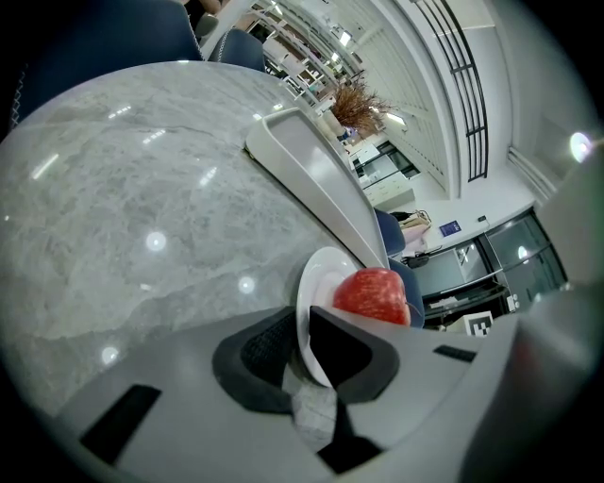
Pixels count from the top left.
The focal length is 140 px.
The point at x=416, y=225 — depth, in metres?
around 2.477 metres
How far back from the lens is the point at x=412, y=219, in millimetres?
around 2594 millimetres
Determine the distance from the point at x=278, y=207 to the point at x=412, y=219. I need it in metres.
around 3.460 metres
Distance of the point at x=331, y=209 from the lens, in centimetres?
around 17.1 centimetres
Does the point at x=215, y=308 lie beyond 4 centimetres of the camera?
yes
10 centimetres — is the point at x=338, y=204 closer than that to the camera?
no
